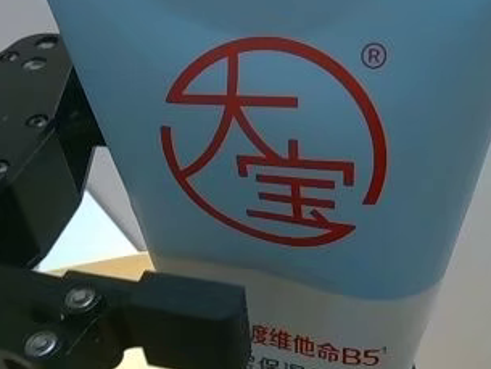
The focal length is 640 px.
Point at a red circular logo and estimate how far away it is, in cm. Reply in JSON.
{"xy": [292, 215], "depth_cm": 11.4}
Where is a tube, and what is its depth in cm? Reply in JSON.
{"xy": [295, 62], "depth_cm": 9.5}
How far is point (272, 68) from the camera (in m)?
0.097
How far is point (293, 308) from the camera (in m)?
0.126
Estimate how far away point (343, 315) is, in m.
0.124
